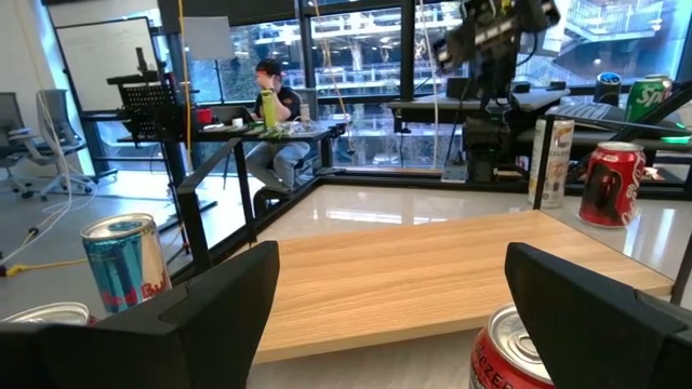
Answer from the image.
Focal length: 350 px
* **farther object (the silver can lid at 510,338 | the red Coca-Cola can at 619,160):** red Coca-Cola can
* **object length the red Coca-Cola can at 619,160 (centimetres):** 12.5
